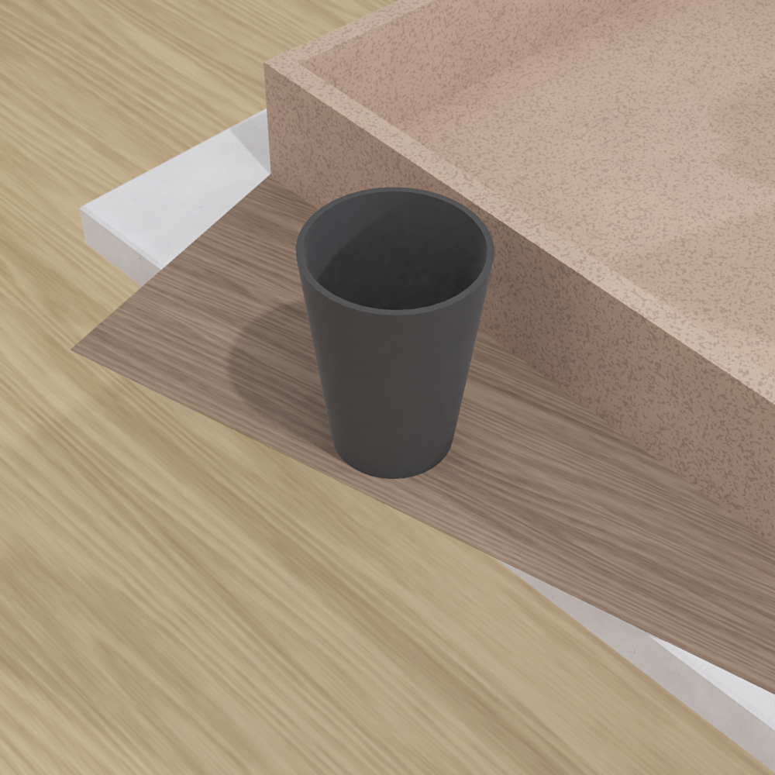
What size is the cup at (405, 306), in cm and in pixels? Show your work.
Physical size ≈ 13.0 cm
Edges: (382, 188), (436, 464)
Apparent size = √((436 − 382)² + (464 − 188)²) = 281 px
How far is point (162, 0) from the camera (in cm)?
219.9
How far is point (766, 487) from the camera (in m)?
0.593
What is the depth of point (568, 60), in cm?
87.5
